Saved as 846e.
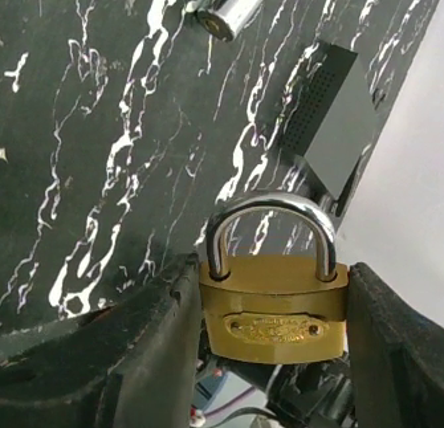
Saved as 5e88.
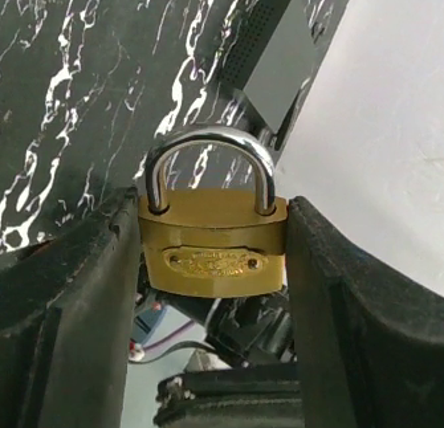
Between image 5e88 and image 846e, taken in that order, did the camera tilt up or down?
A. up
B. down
A
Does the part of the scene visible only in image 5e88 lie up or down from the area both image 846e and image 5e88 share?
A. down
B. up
A
